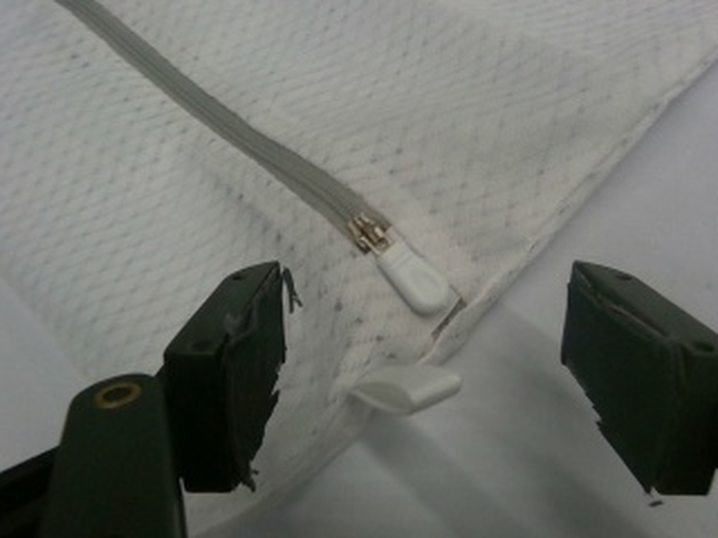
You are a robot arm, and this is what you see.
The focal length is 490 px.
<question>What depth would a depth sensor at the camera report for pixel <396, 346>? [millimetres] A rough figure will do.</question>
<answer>about 107 mm</answer>
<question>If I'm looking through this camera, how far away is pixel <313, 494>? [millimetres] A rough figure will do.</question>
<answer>about 102 mm</answer>
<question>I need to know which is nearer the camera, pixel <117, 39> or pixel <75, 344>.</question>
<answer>pixel <75, 344></answer>
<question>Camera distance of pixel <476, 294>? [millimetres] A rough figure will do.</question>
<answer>about 119 mm</answer>
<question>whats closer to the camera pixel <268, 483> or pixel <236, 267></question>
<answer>pixel <268, 483></answer>
